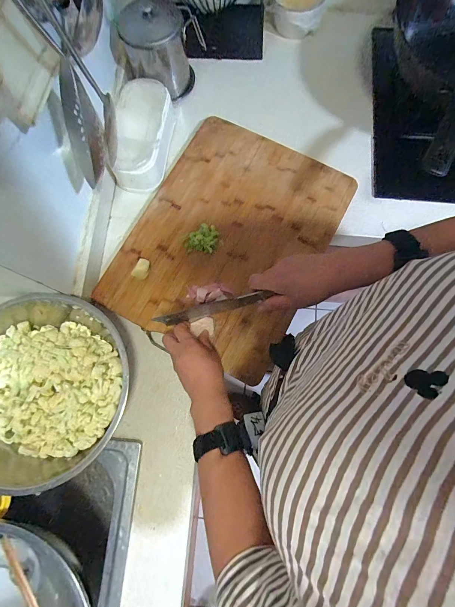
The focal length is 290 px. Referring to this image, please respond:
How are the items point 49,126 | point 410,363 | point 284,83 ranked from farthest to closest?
point 284,83 → point 49,126 → point 410,363

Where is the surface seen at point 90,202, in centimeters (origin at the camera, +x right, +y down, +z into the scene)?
(-24.8, -18.2, 53.8)

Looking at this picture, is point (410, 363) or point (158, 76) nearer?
point (410, 363)

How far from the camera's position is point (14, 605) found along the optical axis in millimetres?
514

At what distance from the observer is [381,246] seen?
1.141 ft

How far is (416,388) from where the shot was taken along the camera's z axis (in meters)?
0.174

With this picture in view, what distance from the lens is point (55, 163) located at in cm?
45.5

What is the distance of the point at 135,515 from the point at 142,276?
0.397 metres

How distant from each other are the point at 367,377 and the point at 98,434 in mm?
420

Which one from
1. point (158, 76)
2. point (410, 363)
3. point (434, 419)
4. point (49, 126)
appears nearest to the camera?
point (434, 419)

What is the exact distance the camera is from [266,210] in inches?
22.45

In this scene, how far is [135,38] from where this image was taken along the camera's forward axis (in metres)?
0.535

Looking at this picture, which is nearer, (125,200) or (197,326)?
(197,326)

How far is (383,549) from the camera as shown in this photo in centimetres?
14.1

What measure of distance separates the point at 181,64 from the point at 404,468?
29.90 inches

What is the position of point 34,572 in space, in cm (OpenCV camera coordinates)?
(-34.0, 47.5, 51.4)

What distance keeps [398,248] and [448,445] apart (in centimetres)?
25.3

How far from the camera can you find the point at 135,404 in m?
0.508

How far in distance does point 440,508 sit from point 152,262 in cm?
51.3

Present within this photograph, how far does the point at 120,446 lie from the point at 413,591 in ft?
1.545

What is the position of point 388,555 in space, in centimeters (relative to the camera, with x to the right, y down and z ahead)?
(7.9, 12.4, 13.9)

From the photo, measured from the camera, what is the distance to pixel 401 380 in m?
0.184

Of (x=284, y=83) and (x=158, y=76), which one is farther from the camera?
(x=284, y=83)
